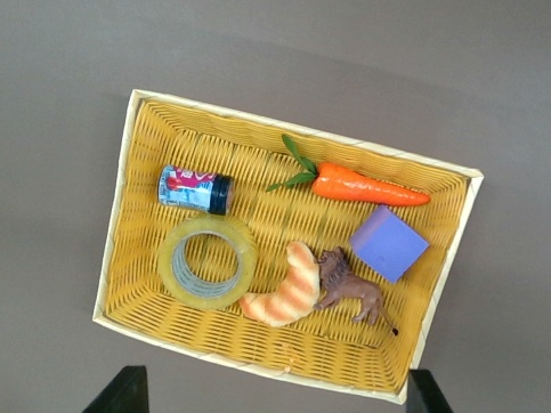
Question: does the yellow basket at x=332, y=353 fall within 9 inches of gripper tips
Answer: no

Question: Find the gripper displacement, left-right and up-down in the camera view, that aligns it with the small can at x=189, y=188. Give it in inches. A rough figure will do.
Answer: left by 5, up by 2

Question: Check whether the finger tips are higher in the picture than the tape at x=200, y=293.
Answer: no

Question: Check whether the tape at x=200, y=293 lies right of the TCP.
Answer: no

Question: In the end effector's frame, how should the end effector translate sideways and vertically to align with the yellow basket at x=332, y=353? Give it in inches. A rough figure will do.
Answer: right by 2, down by 6

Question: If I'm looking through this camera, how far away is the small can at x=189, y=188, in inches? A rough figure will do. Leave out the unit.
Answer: 20

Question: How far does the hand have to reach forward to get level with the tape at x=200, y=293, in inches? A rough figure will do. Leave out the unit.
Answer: 14

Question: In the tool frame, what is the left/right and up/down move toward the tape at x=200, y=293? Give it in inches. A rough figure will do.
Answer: left by 5, down by 3

